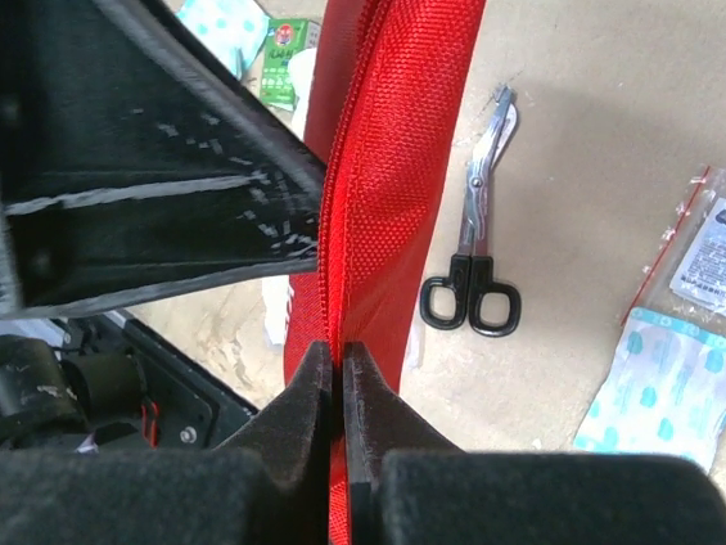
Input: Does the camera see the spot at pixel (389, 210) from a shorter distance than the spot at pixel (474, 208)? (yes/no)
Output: Yes.
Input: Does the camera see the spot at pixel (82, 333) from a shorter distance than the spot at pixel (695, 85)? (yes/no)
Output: No.
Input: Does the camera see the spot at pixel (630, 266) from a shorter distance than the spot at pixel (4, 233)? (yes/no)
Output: No.
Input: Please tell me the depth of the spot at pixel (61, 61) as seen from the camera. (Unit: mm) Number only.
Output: 100
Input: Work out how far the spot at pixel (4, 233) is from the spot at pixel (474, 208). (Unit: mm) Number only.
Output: 275
